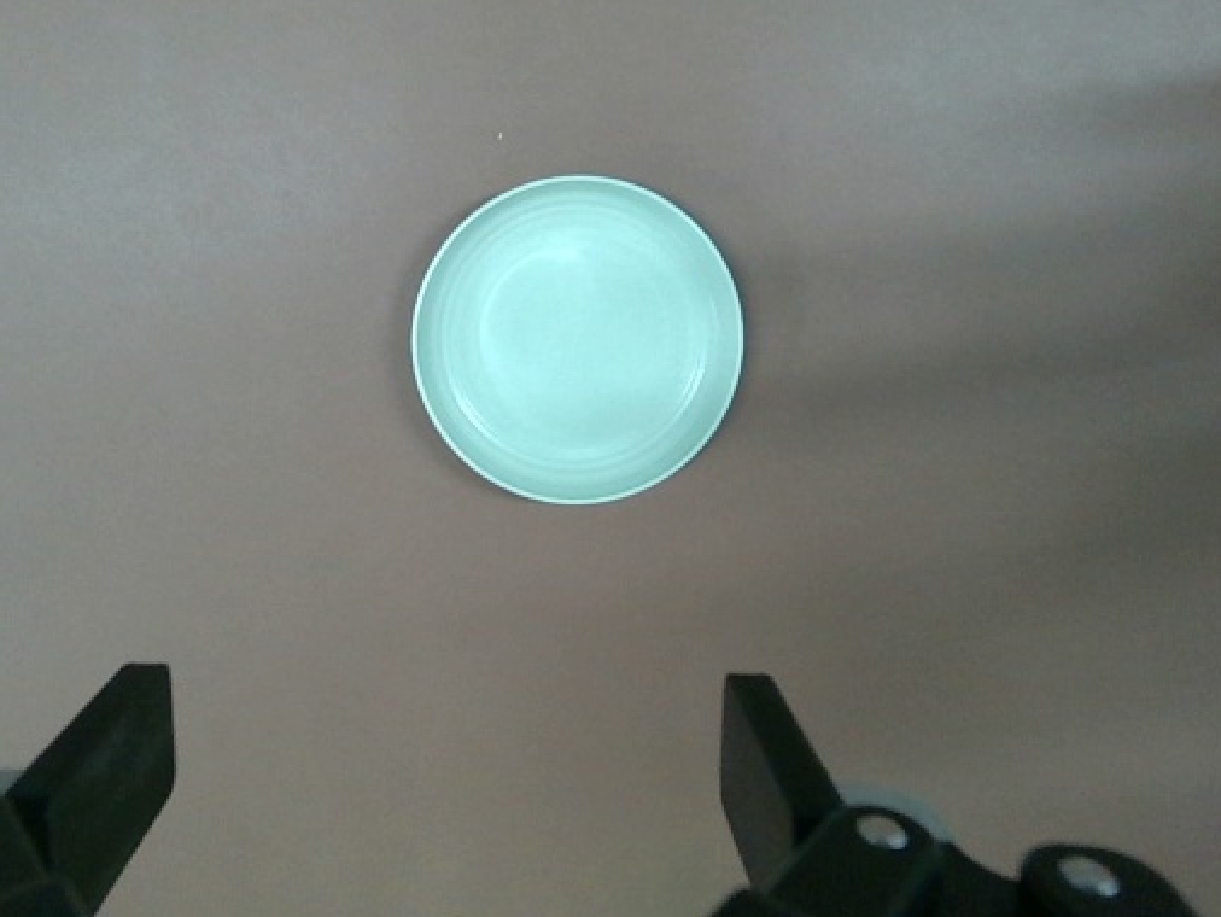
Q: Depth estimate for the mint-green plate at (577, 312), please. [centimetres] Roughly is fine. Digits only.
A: 54
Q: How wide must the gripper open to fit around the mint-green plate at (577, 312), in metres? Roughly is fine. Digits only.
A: 0.18
